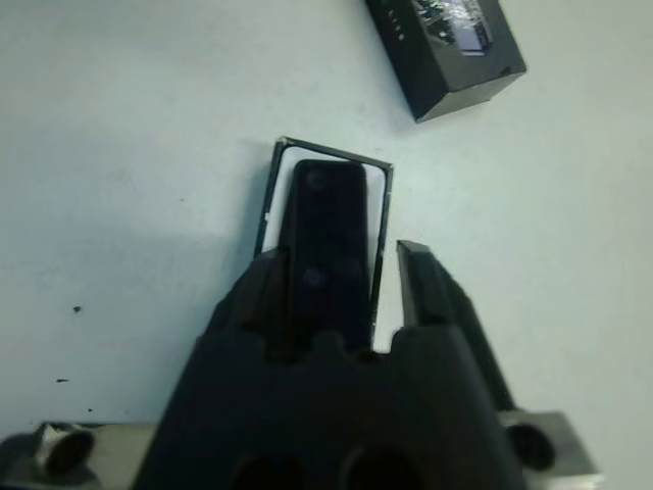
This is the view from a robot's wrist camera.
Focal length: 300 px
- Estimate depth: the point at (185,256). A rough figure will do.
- 12 centimetres from the camera.
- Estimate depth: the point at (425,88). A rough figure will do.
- 14 centimetres from the camera.
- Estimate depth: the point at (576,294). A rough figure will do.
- 18 centimetres from the camera.
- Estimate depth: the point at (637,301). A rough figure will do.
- 20 centimetres from the camera.
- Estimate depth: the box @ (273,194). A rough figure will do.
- 11 centimetres from the camera.
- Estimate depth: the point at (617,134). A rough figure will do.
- 20 centimetres from the camera.
